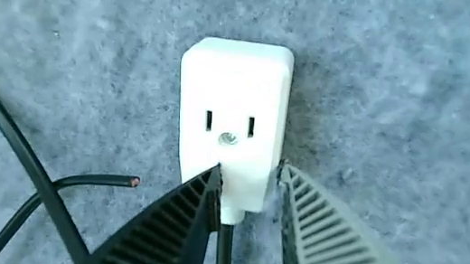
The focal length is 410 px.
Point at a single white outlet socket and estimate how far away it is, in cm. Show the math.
Position in the image: (234, 109)
Edges: (180, 121), (283, 135)
Span in pixels = sqrt((283 - 180)^2 + (135 - 121)^2) = 104 px
Real span ≈ 3.1 cm
Depth = focal length * real span / span in pixels = 410 * 3.1 / 104 = 12.2 cm
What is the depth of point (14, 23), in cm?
13.3
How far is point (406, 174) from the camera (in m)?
0.131
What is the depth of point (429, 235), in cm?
13.6
